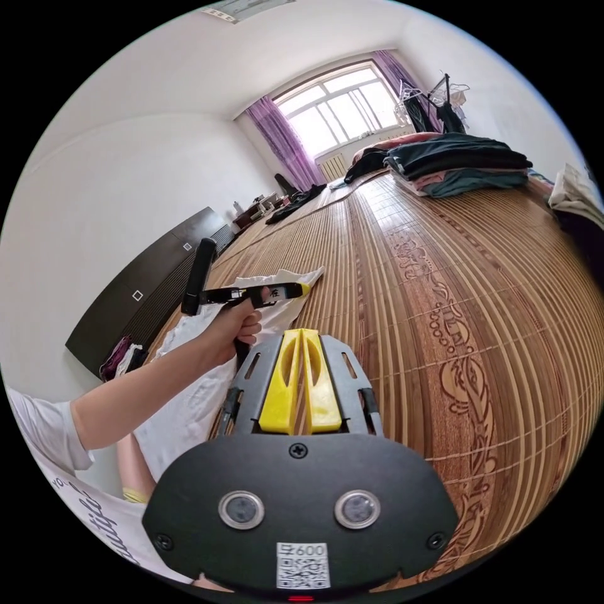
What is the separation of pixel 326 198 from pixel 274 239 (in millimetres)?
393

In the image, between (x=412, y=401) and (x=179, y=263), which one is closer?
(x=412, y=401)

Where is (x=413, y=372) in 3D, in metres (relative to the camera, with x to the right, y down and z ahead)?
(0.103, 0.055, 0.134)

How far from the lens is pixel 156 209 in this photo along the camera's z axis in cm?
130.0

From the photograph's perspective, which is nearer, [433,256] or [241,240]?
[433,256]

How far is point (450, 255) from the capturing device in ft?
0.582

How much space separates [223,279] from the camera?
2.584ft

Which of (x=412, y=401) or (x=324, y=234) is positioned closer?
(x=412, y=401)

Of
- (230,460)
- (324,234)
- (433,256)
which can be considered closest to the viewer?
(230,460)

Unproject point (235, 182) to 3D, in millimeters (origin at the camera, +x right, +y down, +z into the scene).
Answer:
(-965, -1943, 2229)

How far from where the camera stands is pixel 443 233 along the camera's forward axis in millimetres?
208

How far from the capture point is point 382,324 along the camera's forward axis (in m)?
0.197

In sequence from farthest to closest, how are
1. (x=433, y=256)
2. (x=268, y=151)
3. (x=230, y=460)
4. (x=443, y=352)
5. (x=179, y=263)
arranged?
1. (x=268, y=151)
2. (x=179, y=263)
3. (x=433, y=256)
4. (x=443, y=352)
5. (x=230, y=460)

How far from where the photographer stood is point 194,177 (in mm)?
1661

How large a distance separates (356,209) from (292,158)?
3.407m

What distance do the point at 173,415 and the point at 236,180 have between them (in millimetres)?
3053

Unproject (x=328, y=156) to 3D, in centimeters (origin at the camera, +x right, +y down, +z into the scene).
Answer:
(59.0, -299.3, 269.3)

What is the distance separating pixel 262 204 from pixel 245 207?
0.521m

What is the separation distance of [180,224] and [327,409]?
2.135 metres

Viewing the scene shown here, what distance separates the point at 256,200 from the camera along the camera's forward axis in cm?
223.4

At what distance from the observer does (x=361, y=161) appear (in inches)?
27.17

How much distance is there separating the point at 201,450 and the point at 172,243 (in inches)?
76.72

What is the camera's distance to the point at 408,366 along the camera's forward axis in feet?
0.463
